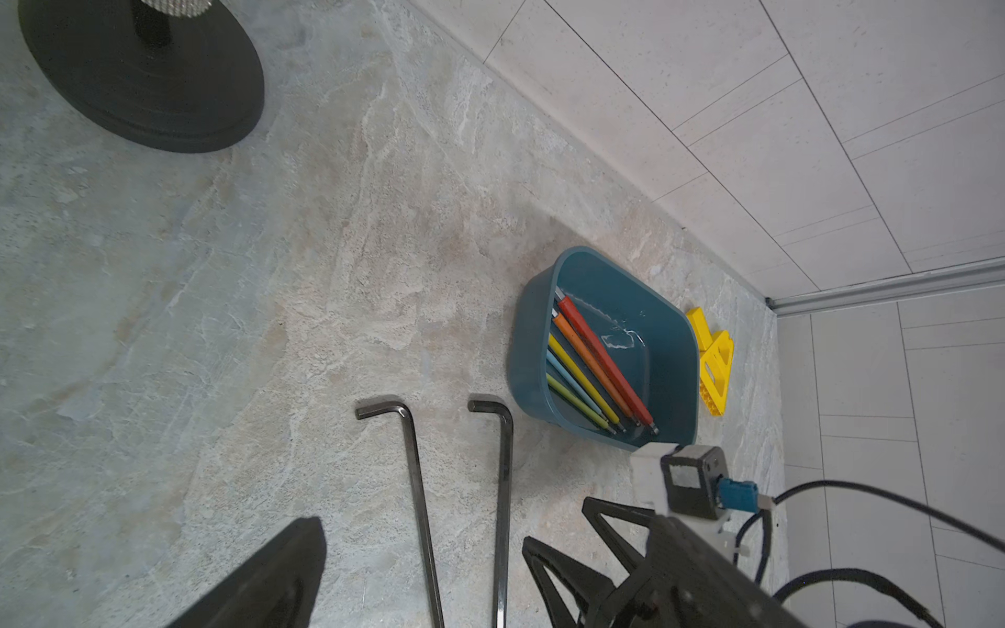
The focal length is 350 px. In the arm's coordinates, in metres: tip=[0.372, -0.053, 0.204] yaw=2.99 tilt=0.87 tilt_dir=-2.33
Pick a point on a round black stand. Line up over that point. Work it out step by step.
Round black stand: pixel (162, 77)
Spot straight below the gripper: (337, 456)
Gap right in the image ≈ -0.118 m
Gap up in the image ≈ 0.212 m
Image right, in the arm's axes = (cos(yaw), sin(yaw)) = (cos(2.99), sin(2.99)) = (-0.989, 0.151)
Image up, in the arm's axes = (-sin(yaw), cos(yaw)) = (-0.151, -0.989)
Move = gap right × image right + gap up × image up = -0.118 × (-0.989, 0.151) + 0.212 × (-0.151, -0.989) = (0.085, -0.227) m
Goal = tip + move = (0.372, -0.053) + (0.085, -0.227) = (0.457, -0.280) m
Length of the move = √(0.085² + (-0.227)²) = 0.242 m
Lined up before moving (within 0.02 m)? 0.242 ≥ 0.02, so no
